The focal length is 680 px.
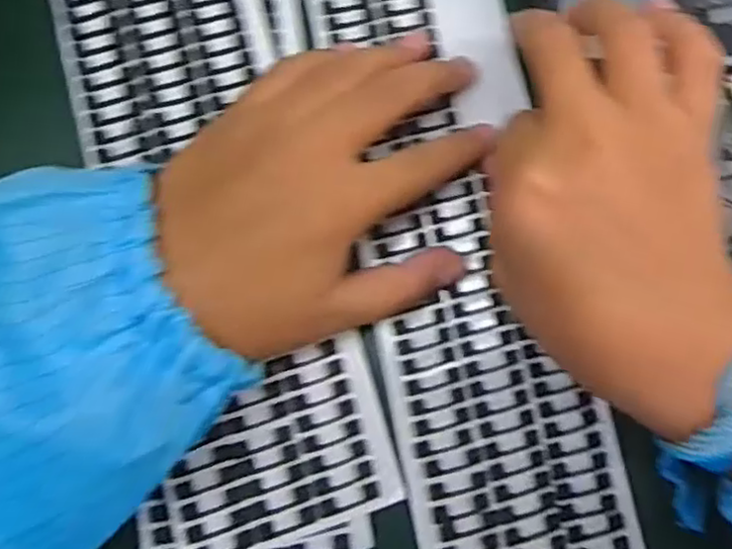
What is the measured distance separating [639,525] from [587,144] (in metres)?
0.137

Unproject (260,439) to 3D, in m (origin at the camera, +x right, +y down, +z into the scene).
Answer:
(-0.032, 0.053, 0.252)

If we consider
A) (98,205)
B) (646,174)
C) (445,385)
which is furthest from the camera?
(445,385)

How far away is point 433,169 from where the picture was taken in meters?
0.230

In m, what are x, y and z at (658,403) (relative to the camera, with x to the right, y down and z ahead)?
(0.078, 0.035, 0.176)

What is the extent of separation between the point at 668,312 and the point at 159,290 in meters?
0.141

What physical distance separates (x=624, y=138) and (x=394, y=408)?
0.406 ft

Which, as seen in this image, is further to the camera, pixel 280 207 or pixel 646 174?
pixel 280 207

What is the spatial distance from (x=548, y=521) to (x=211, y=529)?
110 millimetres

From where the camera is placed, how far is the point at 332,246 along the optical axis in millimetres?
218

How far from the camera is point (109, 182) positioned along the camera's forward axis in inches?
8.94

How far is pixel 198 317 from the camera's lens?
21.1 cm

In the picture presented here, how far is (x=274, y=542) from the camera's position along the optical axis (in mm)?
250

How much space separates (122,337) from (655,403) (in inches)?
5.74

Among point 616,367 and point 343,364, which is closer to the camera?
point 616,367

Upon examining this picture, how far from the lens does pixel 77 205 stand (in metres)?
0.219

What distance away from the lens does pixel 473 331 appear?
9.66 inches

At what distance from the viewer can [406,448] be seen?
0.804ft

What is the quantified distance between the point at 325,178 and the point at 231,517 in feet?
0.378

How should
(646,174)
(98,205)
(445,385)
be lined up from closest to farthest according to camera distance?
(646,174)
(98,205)
(445,385)

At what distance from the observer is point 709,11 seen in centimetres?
21.3

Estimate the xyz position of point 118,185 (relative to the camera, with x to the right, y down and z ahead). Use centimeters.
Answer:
(-7.2, -2.9, 22.7)

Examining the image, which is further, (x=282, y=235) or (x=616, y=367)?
(x=282, y=235)
